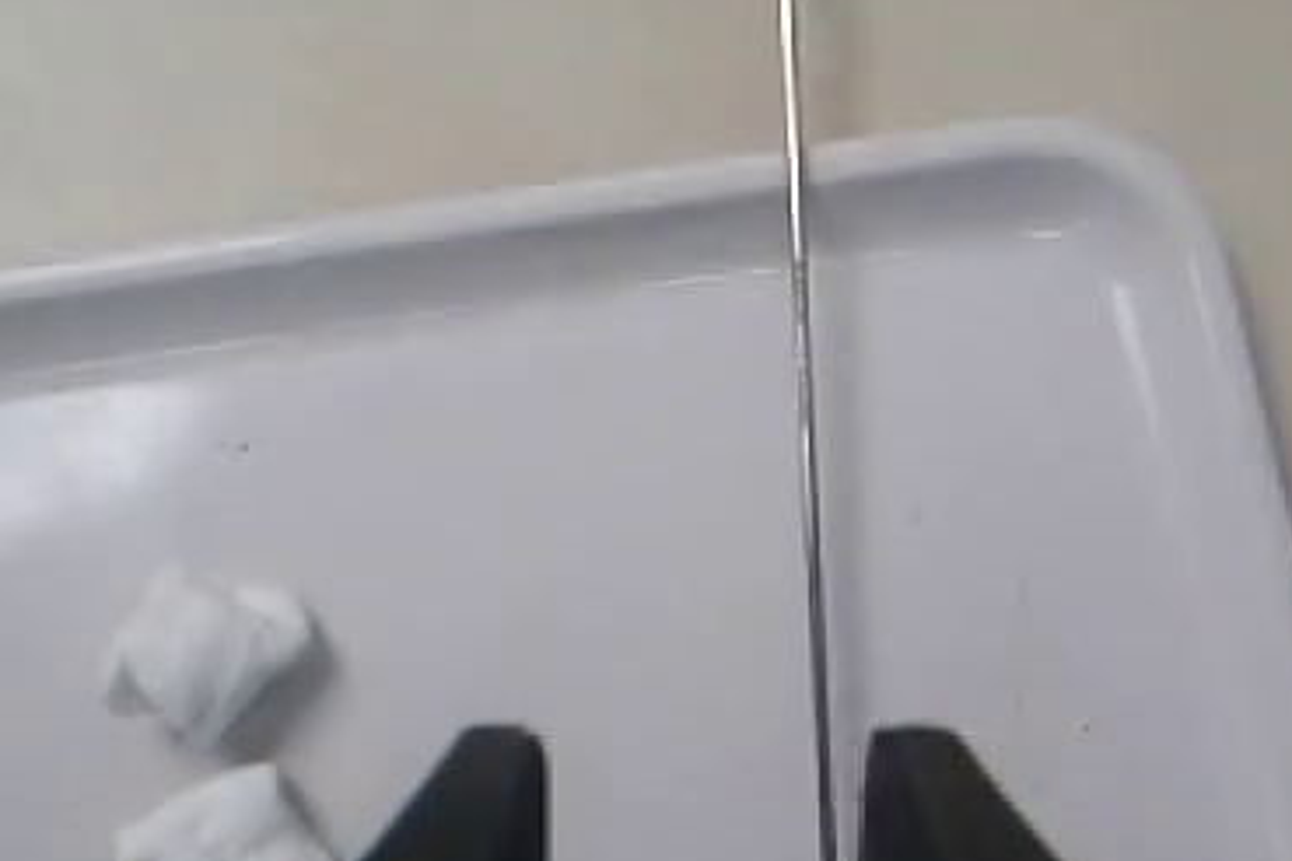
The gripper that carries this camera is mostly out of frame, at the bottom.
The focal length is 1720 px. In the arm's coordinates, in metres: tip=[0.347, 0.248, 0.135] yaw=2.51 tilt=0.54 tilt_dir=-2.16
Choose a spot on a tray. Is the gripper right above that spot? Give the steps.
Tray: at (488, 421)
Where the gripper would land: (715, 776)
Error right in the image ≈ -0.038 m
Error up in the image ≈ 0.055 m
Image right, in the arm's axes = (cos(yaw), sin(yaw)) = (cos(2.51), sin(2.51)) = (-0.807, 0.590)
Image up, in the arm's axes = (-sin(yaw), cos(yaw)) = (-0.590, -0.807)
Move = error right × image right + error up × image up = -0.038 × (-0.807, 0.590) + 0.055 × (-0.590, -0.807) = (-0.002, -0.067) m
New position = tip + move = (0.347, 0.248) + (-0.002, -0.067) = (0.345, 0.181) m
Length of the move = √((-0.002)² + (-0.067)²) = 0.067 m
Lined up (within 0.02 m)? 0.067 ≥ 0.02, so no
